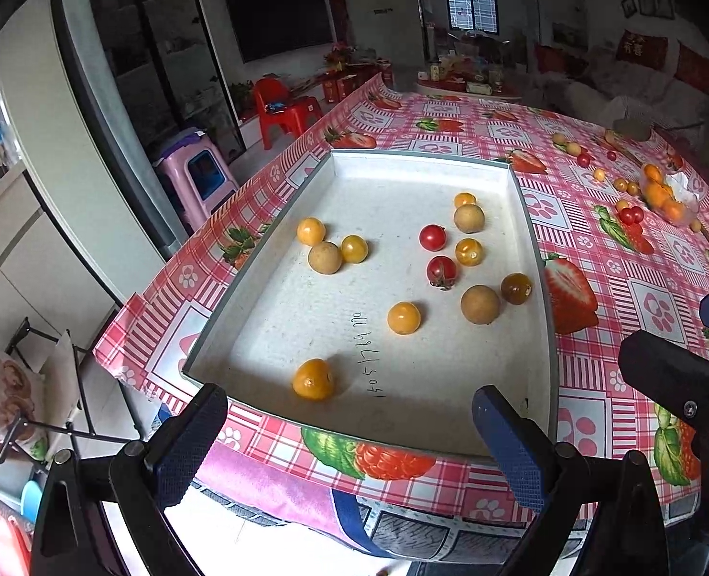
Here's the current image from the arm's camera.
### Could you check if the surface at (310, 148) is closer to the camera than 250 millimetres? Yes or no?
no

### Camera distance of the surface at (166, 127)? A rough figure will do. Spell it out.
one thousand two hundred twenty-eight millimetres

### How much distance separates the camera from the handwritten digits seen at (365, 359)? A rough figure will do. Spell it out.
one hundred seventy-nine millimetres

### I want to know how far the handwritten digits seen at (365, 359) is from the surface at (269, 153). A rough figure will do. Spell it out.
two thousand twenty-nine millimetres

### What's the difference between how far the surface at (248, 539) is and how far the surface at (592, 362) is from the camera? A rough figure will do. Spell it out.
three hundred forty-seven millimetres

